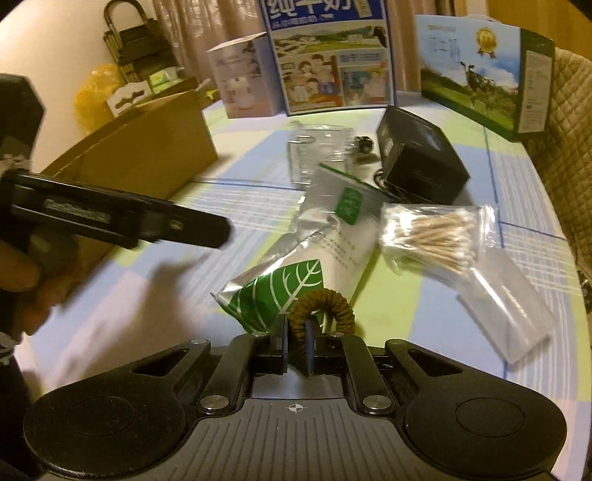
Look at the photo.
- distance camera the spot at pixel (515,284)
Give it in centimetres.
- 14.7 cm
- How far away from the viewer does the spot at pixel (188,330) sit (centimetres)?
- 21.0 cm
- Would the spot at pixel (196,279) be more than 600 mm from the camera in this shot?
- no
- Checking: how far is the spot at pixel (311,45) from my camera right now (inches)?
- 15.6 in
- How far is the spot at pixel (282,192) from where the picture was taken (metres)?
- 0.324 m
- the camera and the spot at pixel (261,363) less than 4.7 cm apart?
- no
